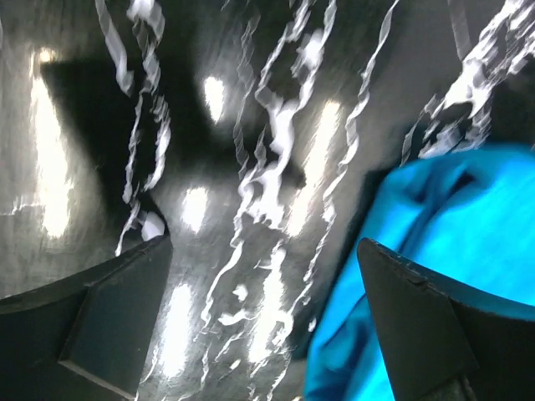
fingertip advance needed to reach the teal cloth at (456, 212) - 2.6 cm
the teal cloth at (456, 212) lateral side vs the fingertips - right
